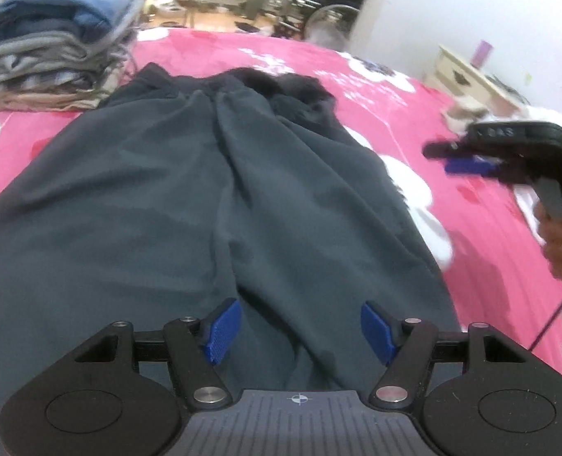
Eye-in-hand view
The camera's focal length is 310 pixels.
1. The dark grey trousers at (201, 210) is how far from the camera?
Roughly 9.9 in.
2. Depth reading at the pale bedside cabinet at (464, 70)?
Roughly 44.5 in.
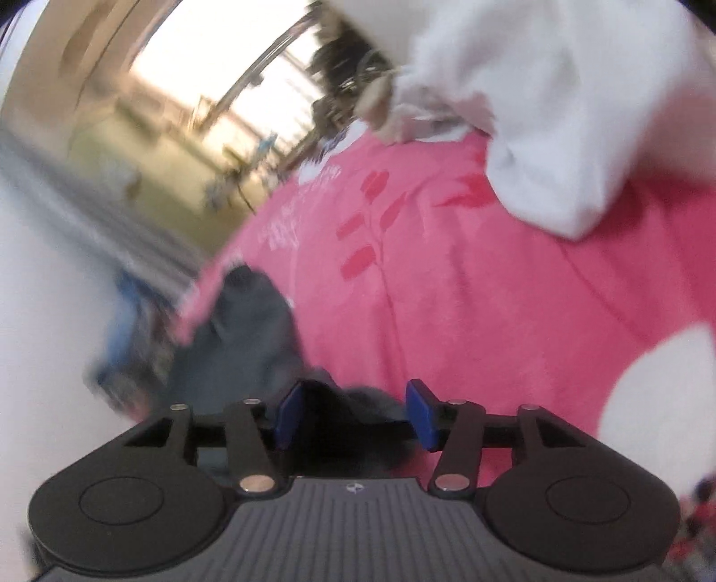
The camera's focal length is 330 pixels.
3. The spot at pixel (592, 419) is how far from the camera?
Roughly 4.7 in.
4. Depth reading at the dark cloth at (340, 403)?
Roughly 5.5 in.
